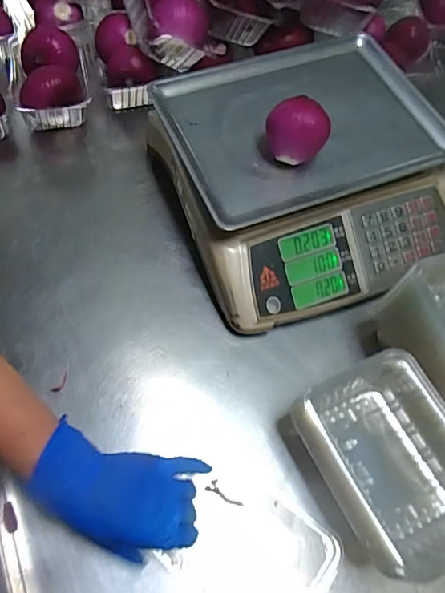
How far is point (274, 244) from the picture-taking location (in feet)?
1.916

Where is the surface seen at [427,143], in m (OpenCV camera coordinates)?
(0.260, -0.197, 0.652)

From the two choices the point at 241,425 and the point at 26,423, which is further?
the point at 241,425

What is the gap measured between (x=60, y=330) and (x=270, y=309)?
264 millimetres

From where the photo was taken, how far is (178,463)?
429 millimetres

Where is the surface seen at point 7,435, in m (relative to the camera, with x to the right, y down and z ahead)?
(-0.178, 0.116, 0.360)

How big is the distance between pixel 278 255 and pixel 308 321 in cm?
10.1

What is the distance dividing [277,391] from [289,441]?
59 mm

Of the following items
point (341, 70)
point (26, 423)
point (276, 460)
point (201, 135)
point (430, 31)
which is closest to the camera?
point (26, 423)

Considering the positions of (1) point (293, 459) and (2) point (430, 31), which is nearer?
(1) point (293, 459)

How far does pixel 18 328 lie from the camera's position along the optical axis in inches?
21.88

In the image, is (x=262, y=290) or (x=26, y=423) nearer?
(x=26, y=423)

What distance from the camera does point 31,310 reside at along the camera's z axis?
0.570 metres

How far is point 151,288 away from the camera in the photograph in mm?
609

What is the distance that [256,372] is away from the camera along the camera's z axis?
1.892ft

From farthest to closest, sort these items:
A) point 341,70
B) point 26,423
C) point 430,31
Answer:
point 430,31
point 341,70
point 26,423

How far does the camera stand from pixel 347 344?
2.084 ft

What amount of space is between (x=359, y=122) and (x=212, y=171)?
222mm

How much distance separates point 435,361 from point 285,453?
18.5 centimetres

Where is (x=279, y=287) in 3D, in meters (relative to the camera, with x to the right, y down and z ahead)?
(0.066, -0.010, 0.584)

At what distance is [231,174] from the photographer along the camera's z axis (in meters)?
0.578

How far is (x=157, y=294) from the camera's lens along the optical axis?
23.83 inches

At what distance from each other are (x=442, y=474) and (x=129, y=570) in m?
0.336
